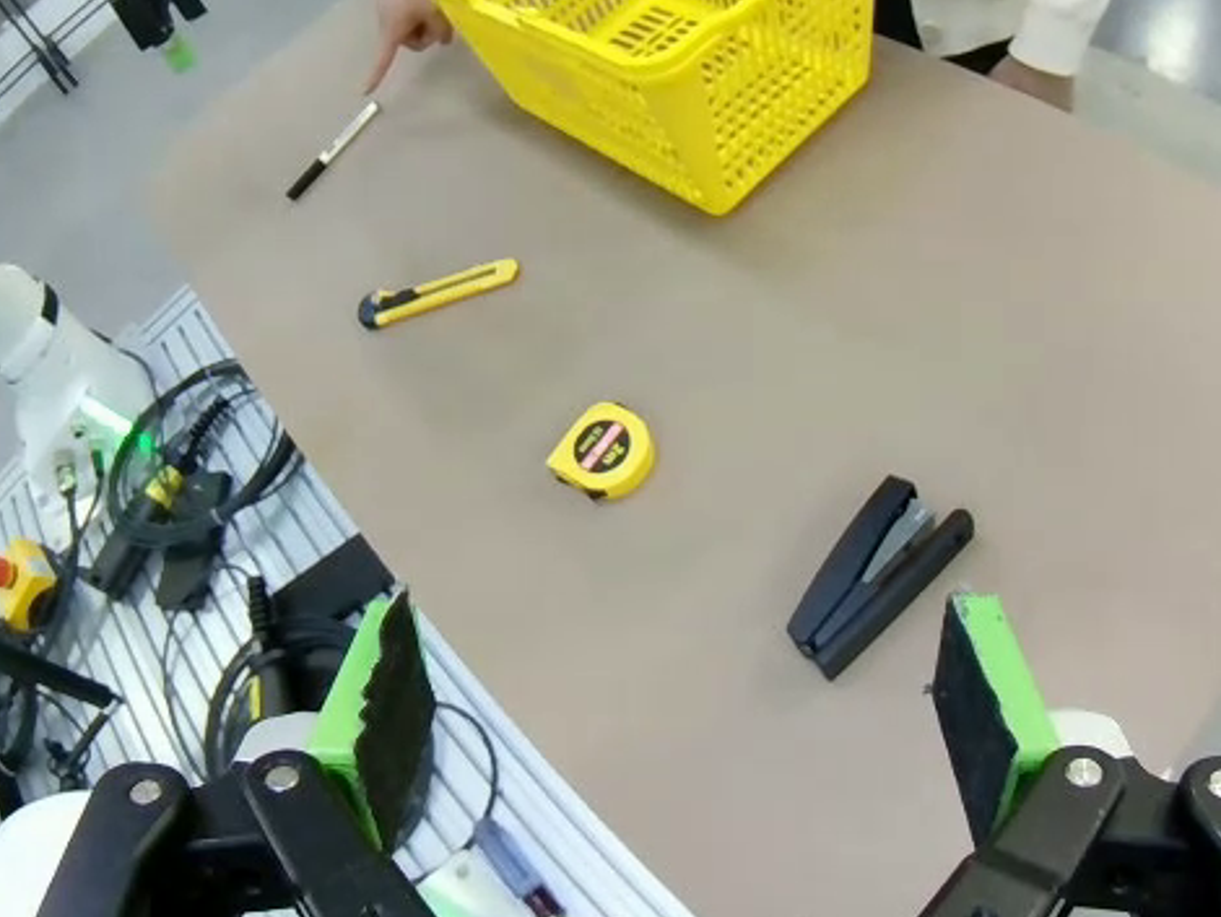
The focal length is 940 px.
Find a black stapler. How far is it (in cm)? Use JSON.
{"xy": [892, 549], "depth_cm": 51.2}
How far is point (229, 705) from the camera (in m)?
0.730
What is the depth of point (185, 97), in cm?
309.0
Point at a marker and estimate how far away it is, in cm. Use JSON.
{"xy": [372, 107], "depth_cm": 94.7}
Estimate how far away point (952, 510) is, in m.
0.539
